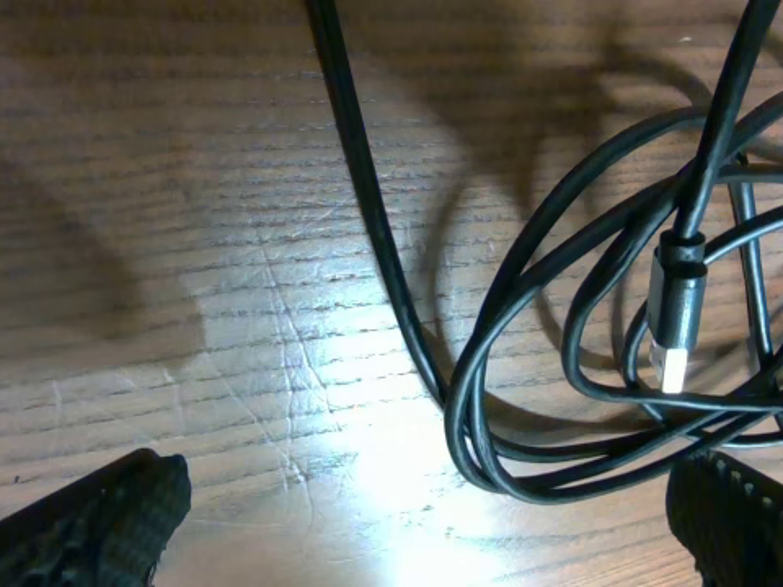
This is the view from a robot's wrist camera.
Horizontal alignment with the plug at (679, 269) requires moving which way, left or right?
Going by the photo, right.
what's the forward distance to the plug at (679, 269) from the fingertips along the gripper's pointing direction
The plug at (679, 269): 0.7 inches.
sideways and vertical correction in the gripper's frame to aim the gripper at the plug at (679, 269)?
The gripper should go 1.8 inches to the right and 1.3 inches up.
